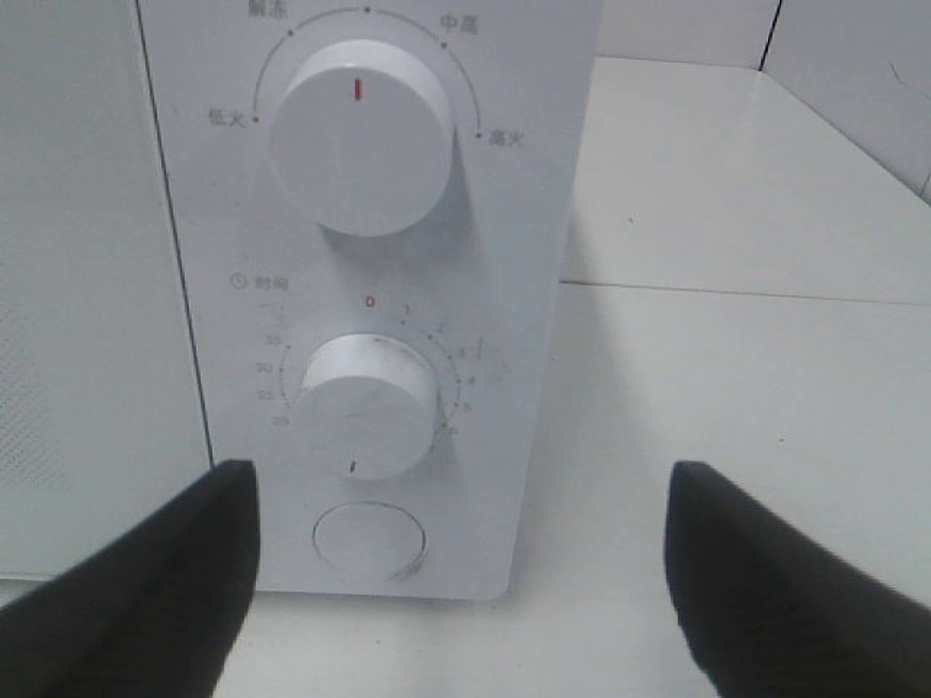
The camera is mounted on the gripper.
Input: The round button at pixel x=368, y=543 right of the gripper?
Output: No
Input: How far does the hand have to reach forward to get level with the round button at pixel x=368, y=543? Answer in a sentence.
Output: Looking down the gripper's axis, the fingertips are behind the round button at pixel x=368, y=543 by 9.0 cm.
